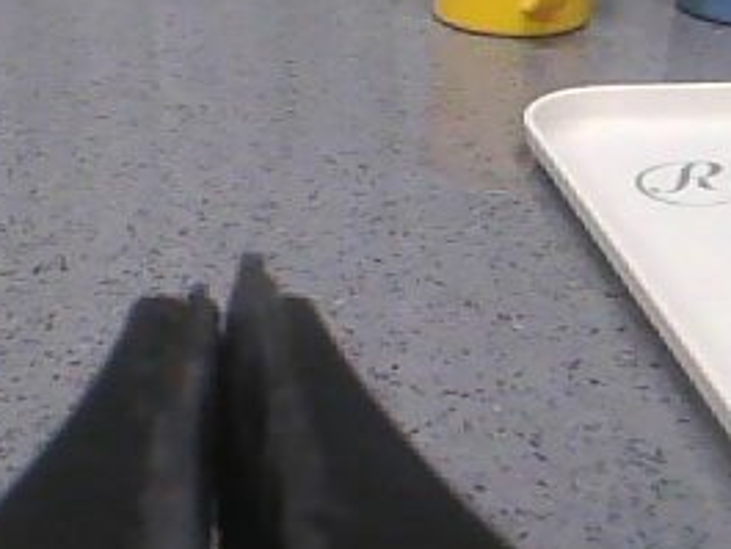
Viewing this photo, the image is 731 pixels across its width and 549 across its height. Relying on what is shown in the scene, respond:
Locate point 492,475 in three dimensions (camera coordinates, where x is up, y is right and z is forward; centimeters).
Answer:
(-4.0, 2.5, 28.7)

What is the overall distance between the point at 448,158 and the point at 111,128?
11.5 centimetres

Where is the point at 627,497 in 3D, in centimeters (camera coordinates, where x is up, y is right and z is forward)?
(-4.3, 5.1, 28.3)

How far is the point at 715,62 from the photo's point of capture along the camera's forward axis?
538 millimetres

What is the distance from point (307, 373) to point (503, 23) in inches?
18.47

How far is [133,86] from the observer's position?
1.616 ft

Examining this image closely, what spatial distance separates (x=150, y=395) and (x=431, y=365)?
0.226 m

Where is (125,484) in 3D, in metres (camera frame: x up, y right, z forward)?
(-0.013, -0.015, 0.087)

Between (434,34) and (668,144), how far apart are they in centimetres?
14.6

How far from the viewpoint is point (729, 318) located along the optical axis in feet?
1.133

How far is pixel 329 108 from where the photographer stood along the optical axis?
1.565 feet

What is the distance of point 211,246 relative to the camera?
0.375 m

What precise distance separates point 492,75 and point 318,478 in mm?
437

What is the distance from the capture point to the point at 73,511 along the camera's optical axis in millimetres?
83

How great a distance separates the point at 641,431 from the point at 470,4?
29.3 cm

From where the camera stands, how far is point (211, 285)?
354 mm

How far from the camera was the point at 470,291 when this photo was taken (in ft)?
1.175

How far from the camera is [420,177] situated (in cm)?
42.4
